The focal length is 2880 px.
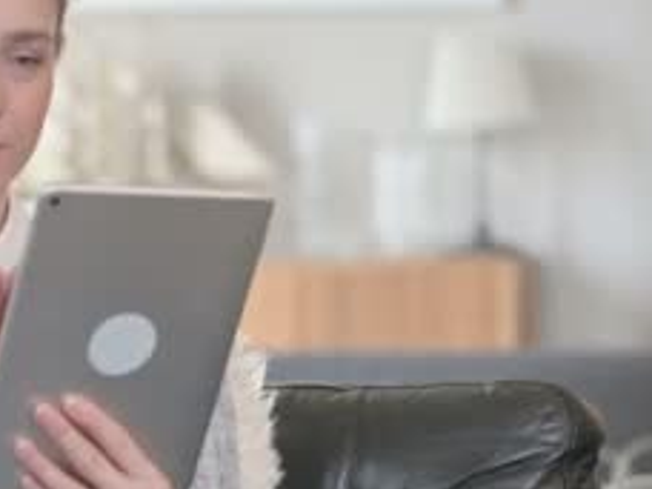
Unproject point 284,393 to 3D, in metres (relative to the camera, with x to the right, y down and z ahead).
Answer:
(-0.04, 0.14, 2.63)

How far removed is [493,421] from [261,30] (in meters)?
4.45

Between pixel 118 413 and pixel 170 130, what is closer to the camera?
pixel 118 413

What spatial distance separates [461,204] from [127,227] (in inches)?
193

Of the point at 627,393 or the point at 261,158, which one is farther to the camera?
the point at 261,158

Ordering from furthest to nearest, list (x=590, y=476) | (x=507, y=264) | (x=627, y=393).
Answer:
(x=507, y=264)
(x=627, y=393)
(x=590, y=476)

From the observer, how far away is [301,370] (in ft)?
16.7

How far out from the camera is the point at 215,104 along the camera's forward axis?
6.93m

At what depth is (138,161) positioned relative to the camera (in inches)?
263

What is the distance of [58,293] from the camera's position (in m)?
1.85

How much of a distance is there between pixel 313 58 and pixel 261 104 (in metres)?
0.16

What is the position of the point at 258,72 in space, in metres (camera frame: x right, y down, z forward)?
(-0.16, -0.41, 6.94)

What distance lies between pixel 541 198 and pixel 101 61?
1105mm

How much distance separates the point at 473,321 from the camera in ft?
21.6

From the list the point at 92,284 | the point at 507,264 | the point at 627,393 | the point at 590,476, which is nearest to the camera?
the point at 92,284

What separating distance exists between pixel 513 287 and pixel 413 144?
499 mm

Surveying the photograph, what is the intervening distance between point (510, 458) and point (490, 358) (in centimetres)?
279

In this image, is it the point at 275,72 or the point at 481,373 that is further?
the point at 275,72

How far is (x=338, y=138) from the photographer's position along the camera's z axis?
6.94 metres

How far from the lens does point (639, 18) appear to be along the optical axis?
22.8 ft

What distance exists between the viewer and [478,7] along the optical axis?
6933 millimetres

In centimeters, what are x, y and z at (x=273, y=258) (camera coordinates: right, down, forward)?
(-12, 3, 666)

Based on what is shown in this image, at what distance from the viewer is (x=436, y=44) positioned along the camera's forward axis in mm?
6802
